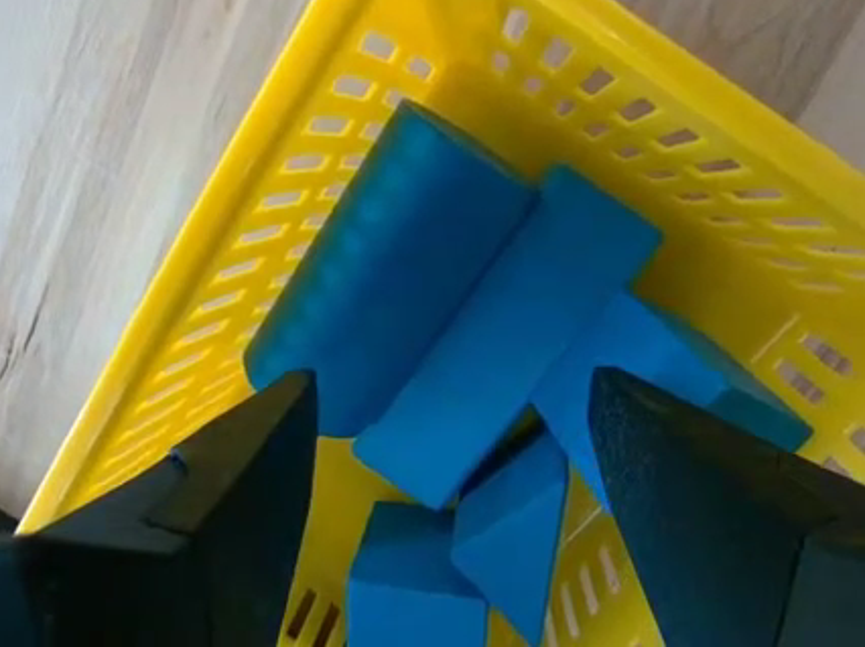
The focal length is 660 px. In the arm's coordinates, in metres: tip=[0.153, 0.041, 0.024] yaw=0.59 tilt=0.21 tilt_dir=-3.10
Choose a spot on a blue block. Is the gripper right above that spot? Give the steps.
Blue block: at (571, 260)
Going straight down, the gripper lands at: (473, 361)
Offset right in the picture ~ 0.018 m
Offset up in the picture ~ 0.020 m
Picture right, in the arm's axes = (cos(yaw), sin(yaw)) = (cos(0.59), sin(0.59)) = (0.831, 0.556)
Picture up, in the arm's axes = (-sin(yaw), cos(yaw)) = (-0.556, 0.831)
Move = offset right * picture right + offset up * picture up = 0.018 * (0.831, 0.556) + 0.020 * (-0.556, 0.831) = (0.004, 0.027) m
Goal = tip + move = (0.153, 0.041) + (0.004, 0.027) = (0.157, 0.068) m
Distance to move = sqrt(0.004**2 + 0.027**2) = 0.027 m
Lined up (within 0.02 m)? 0.027 >= 0.02, so no
